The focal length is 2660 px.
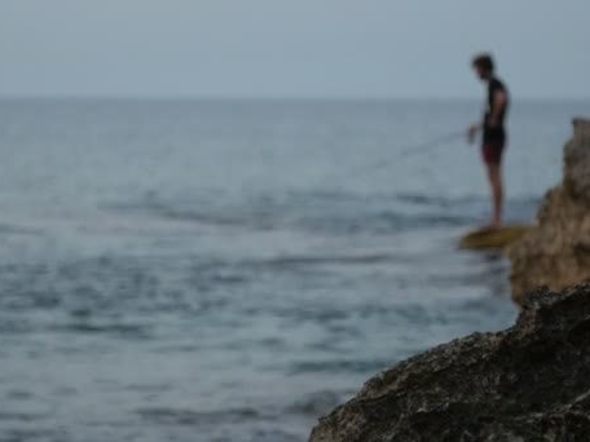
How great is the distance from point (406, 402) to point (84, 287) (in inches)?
690

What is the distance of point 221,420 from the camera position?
13.4 meters

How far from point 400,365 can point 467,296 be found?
15.4m

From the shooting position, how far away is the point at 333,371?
51.9ft

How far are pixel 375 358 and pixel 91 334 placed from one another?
291cm

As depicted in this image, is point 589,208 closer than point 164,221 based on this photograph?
Yes

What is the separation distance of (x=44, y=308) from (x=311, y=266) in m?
5.86

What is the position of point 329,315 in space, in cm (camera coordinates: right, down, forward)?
(26, 72, 2010)

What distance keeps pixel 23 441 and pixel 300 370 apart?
3.55 m

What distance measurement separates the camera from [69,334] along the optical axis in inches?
736

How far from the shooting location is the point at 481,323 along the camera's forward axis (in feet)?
63.0

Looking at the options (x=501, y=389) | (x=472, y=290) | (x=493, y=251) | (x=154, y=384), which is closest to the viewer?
(x=501, y=389)

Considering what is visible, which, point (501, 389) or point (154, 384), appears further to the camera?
point (154, 384)

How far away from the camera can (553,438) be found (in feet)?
19.2

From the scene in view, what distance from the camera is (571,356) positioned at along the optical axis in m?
6.16

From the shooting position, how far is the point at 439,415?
19.8 feet

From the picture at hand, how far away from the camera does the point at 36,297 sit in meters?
22.4

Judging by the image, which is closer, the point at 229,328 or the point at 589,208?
the point at 589,208

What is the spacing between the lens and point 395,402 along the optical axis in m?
6.25

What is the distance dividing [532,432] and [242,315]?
47.1 ft

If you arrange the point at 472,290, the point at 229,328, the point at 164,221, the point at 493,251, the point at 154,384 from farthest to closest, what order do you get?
the point at 164,221 → the point at 493,251 → the point at 472,290 → the point at 229,328 → the point at 154,384

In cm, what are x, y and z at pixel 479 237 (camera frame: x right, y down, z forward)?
(200, 18, 2889)

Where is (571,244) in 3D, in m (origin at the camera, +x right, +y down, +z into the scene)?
(1.68, 0.15, 16.21)
